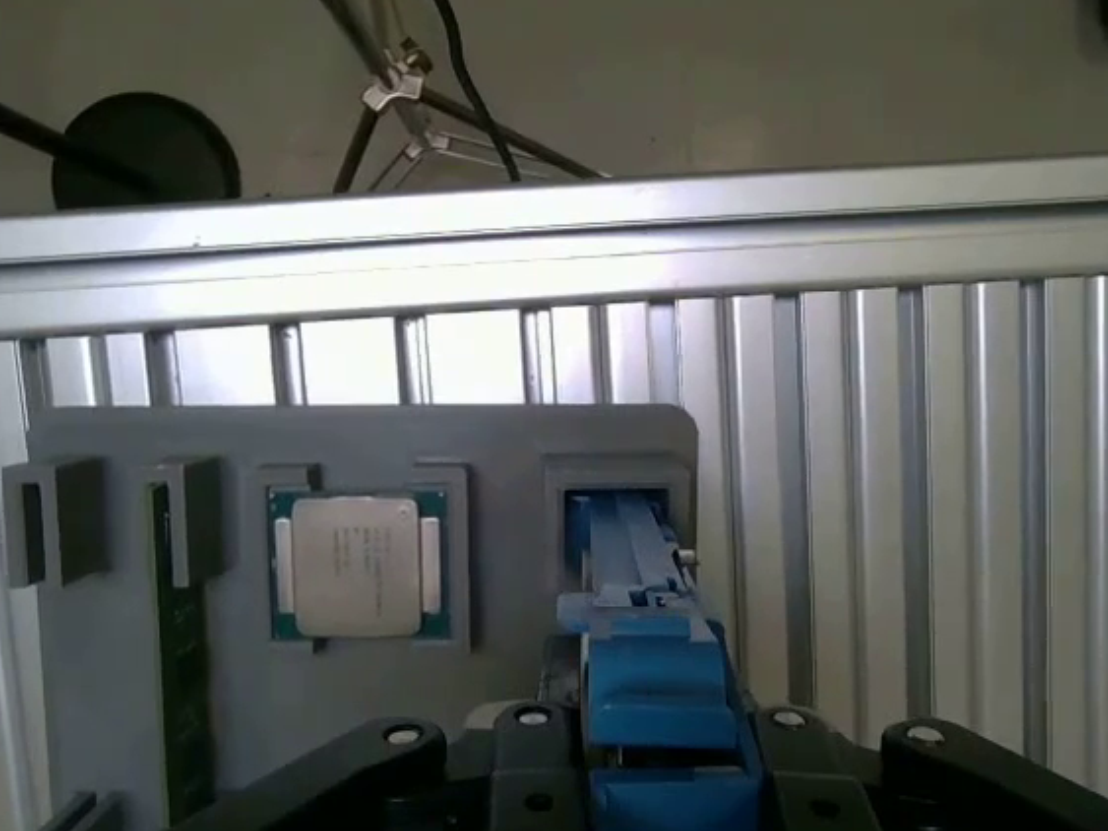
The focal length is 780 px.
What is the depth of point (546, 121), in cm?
103.6
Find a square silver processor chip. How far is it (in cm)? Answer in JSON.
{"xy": [357, 544], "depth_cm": 23.0}
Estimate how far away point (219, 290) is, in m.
0.24
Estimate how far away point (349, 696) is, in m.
0.24
